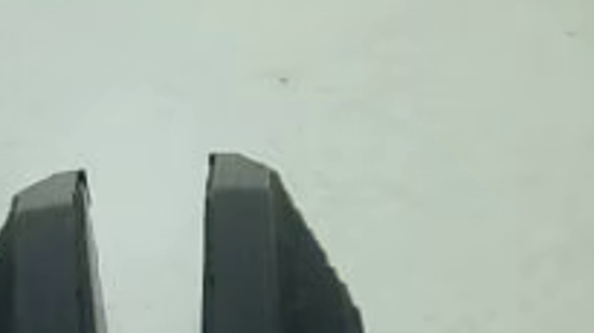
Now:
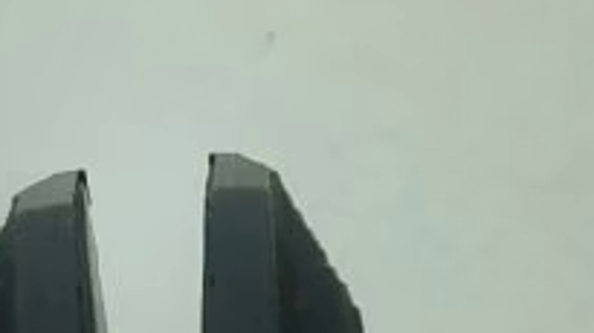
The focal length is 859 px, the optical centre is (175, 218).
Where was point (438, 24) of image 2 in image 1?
[452, 79]
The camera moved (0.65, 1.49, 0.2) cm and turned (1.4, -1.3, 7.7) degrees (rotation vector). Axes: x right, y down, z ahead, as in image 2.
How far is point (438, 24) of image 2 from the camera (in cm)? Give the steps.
In image 1: (452, 79)
Lens distortion: small
Corrected for the turn = (452, 79) rotated by (-1.4, 1.3, -7.7) degrees = (453, 62)
Parallax in y = 62 - 24 = 38 px
Pixels from centre = 62 - 218 = -156 px
Depth = (focal length * move down - pixels from centre * move ahead) / parallax = (859 * 1.49 - (-156) * 0.2) / 38 = (1279.91 - (-31.2)) / 38 = 1311.11 / 38 = 34.5 cm
